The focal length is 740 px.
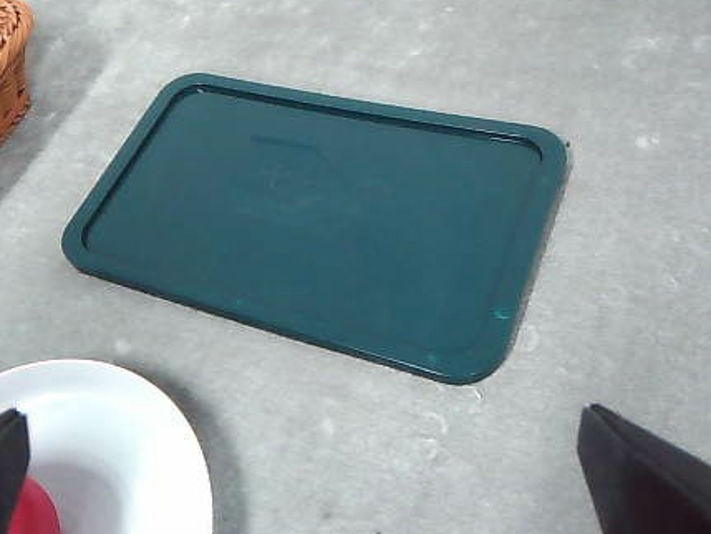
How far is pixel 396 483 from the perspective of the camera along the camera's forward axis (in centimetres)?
34.0

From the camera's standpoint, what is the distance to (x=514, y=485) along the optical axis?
33.3 cm

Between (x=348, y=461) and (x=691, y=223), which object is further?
(x=691, y=223)

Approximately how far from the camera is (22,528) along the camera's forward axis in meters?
0.31

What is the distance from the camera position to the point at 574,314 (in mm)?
374

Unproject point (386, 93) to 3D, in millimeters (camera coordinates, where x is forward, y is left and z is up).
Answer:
(473, -20, 110)

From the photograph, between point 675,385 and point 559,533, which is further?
point 675,385

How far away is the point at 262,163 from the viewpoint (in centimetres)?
45.1

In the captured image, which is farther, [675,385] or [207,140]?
[207,140]

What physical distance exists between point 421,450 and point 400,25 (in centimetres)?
29.4

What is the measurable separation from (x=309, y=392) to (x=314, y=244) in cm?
8.6

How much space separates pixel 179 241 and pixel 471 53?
0.22m

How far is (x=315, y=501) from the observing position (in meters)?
0.34

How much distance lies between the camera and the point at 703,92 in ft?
1.44

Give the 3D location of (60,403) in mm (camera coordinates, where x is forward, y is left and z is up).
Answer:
(374, 150, -70)

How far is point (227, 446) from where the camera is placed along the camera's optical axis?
1.178 ft

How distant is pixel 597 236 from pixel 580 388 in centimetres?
8.6

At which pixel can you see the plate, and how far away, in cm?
(133,471), 35.0 cm
